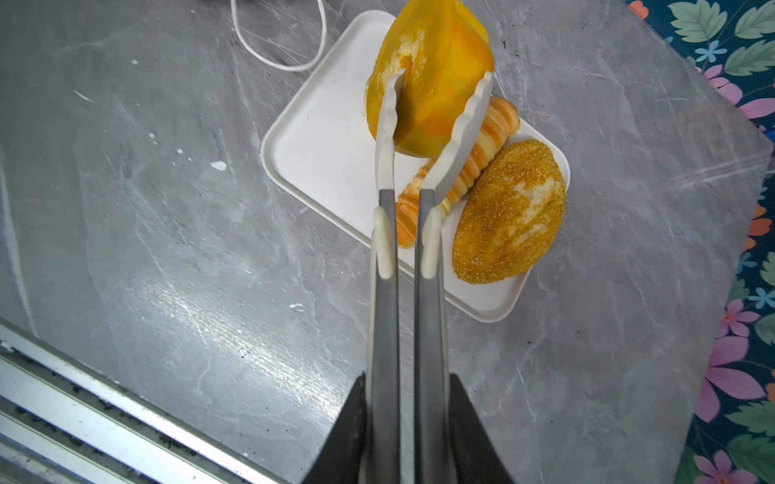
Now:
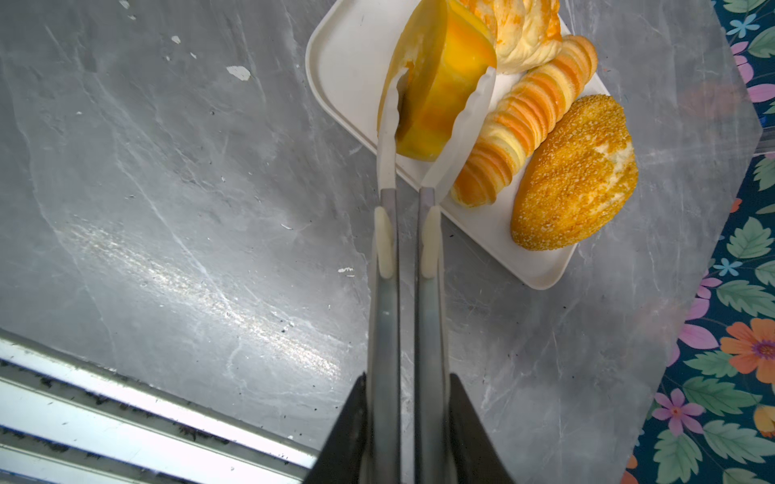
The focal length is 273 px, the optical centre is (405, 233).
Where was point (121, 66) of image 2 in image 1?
[146, 173]
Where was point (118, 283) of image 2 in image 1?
[127, 317]
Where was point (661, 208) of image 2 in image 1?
[642, 236]
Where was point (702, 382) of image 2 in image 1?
[751, 442]
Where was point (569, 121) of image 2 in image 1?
[492, 166]
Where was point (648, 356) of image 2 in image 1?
[659, 403]
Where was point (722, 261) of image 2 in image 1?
[757, 292]
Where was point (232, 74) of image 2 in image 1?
[214, 167]
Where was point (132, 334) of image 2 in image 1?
[132, 355]
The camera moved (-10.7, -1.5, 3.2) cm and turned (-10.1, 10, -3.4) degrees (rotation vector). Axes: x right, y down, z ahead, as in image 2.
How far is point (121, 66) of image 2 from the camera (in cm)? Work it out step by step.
In image 1: (146, 173)
Lens distortion: small, but non-square pixels can throw off triangulation
Depth by eye: about 16.2 cm
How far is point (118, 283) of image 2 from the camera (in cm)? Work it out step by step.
In image 1: (127, 317)
Lens distortion: small
Corrected for the turn = (127, 317) rotated by (10.1, -10, 3.4) degrees = (18, 259)
Disparity in x = 18 - 118 = -100 px
Pixels from centre = 18 - 405 = -387 px
Depth = (focal length * move right - pixels from centre * move ahead) / disparity = (273 * (-10.7) - (-387) * 3.2) / (-100) = (-2921.1 - (-1238.4)) / (-100) = -1682.7 / (-100) = 16.8 cm
